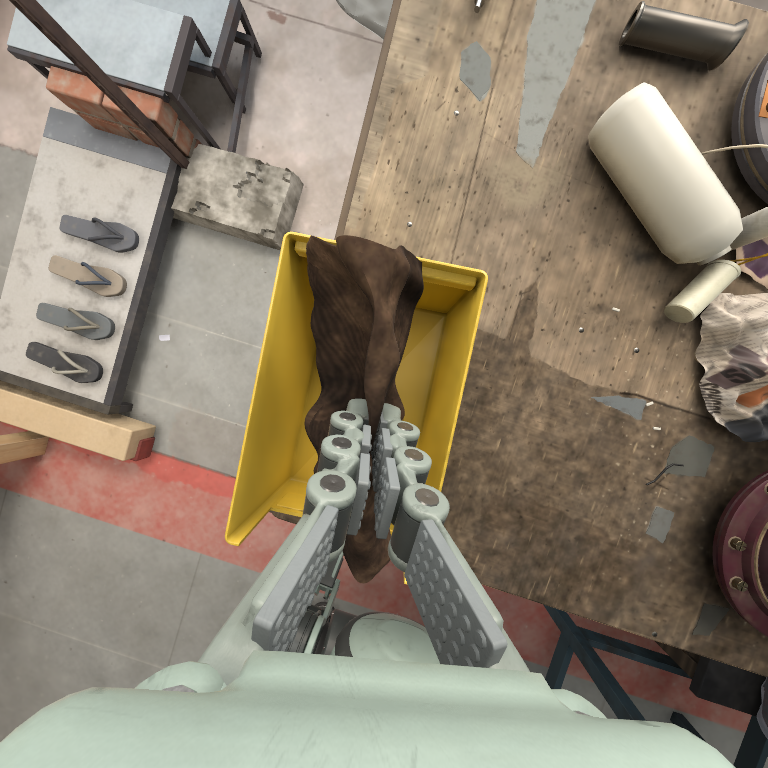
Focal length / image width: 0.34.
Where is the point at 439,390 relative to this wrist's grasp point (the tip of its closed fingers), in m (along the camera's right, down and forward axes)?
(0.060, -0.019, 0.131)

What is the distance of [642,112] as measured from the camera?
26.5 centimetres

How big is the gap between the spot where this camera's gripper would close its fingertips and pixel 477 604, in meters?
0.092

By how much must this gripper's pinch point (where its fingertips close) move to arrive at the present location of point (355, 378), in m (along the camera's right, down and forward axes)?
(-0.011, -0.029, 0.024)

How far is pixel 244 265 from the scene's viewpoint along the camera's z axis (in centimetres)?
99.8

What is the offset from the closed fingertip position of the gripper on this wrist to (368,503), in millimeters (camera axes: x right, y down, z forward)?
(-2, 36, 1)

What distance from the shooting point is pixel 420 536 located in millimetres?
82

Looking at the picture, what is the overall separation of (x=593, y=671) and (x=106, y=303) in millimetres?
1712

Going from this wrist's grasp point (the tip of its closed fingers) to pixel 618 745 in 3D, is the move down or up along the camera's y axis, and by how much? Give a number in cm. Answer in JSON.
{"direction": "down", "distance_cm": 1.7}

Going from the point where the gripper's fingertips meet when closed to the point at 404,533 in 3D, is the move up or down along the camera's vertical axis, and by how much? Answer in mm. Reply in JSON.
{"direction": "down", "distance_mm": 20}

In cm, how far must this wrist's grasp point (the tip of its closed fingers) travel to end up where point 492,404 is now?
22.5

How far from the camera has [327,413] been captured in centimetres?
17.8

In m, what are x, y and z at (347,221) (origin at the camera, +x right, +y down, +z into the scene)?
(-0.042, -0.186, 0.330)

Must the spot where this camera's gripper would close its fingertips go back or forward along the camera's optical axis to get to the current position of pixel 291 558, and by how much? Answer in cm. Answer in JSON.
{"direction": "back", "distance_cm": 8.5}

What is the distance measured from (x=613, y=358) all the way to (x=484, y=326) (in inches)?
5.86

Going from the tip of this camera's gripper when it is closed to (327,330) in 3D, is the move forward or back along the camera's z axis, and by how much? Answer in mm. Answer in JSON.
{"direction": "forward", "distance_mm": 19}

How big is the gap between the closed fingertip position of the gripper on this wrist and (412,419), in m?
0.187

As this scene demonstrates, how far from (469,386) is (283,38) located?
140.1 cm

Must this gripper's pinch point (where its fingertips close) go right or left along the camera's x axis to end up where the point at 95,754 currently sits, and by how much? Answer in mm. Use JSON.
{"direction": "left", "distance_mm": 19}

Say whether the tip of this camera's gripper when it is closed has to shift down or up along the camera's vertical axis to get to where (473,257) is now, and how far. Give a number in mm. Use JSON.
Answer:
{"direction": "up", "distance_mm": 169}
